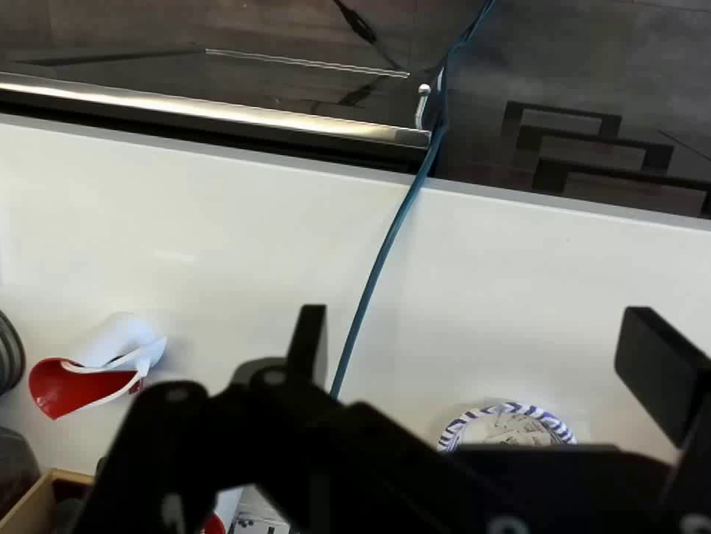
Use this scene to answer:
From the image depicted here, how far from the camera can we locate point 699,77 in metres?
1.187

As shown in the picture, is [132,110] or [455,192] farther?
[132,110]

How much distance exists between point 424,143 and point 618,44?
90.8cm

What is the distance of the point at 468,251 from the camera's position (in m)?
0.527

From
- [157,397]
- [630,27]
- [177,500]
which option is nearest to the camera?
[177,500]

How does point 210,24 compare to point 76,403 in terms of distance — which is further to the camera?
point 210,24

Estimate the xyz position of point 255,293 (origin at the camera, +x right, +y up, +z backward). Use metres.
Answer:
(-0.109, -0.029, -0.595)

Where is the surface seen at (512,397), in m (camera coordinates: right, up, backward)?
(0.170, -0.141, -0.586)

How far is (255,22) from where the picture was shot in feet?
4.229

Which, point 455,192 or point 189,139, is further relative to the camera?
point 189,139

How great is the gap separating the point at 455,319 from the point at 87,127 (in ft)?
1.399

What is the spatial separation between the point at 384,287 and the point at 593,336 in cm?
21.5

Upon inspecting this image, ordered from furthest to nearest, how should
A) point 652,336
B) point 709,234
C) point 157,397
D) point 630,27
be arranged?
point 630,27 → point 709,234 → point 652,336 → point 157,397

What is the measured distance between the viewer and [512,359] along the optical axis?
0.567 meters

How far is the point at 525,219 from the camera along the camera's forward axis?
50.5 centimetres

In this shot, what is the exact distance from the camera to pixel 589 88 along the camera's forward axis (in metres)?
1.239

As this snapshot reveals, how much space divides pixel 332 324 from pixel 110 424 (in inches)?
13.85

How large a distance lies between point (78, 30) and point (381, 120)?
1.149m

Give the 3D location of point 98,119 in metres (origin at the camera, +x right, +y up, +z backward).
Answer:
(-0.276, 0.158, -0.592)

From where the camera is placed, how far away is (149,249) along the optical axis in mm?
598

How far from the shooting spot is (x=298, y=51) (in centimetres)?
130.1

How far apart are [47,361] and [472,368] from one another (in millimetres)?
435

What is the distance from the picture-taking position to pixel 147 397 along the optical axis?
107mm
